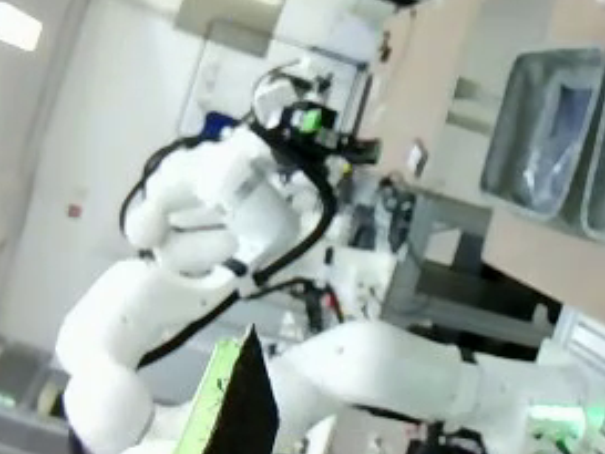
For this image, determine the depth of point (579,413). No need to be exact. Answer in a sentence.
Point (579,413) has a depth from the camera of 108 centimetres.

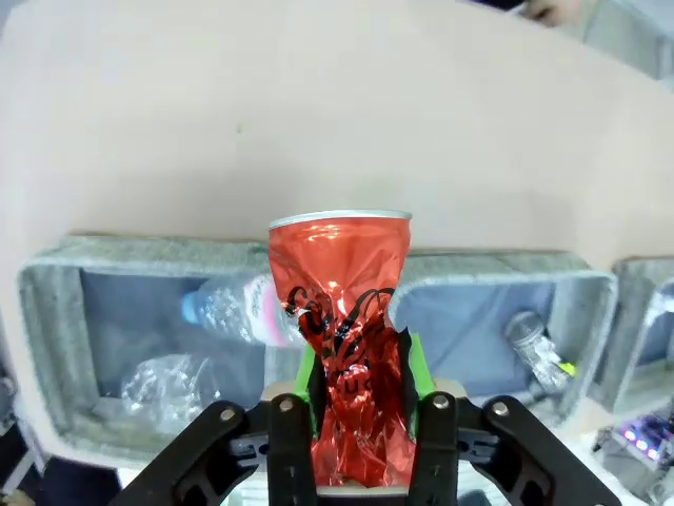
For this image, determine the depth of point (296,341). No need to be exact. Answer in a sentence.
Point (296,341) has a depth from the camera of 28 centimetres.

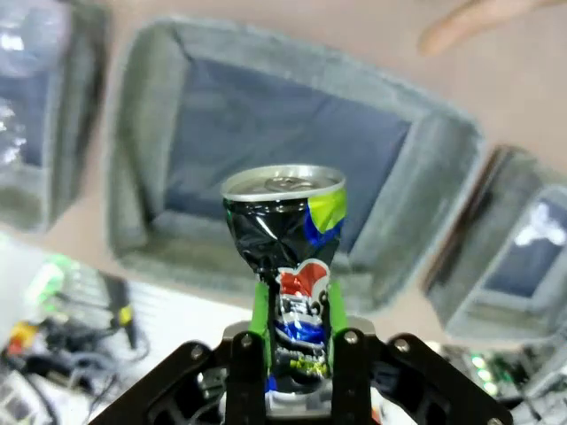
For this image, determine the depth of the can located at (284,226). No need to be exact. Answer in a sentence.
The can located at (284,226) has a depth from the camera of 11 centimetres.

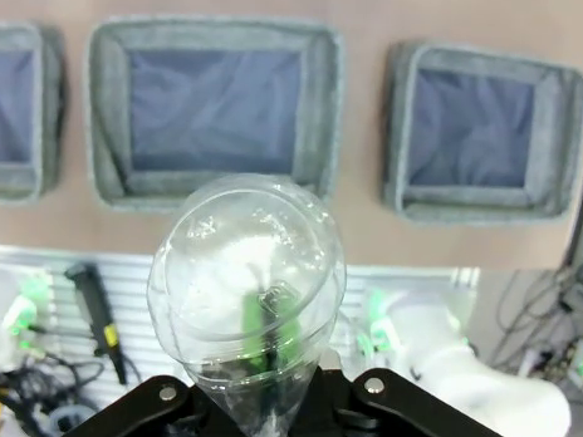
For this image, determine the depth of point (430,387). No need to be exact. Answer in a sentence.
Point (430,387) has a depth from the camera of 66 centimetres.

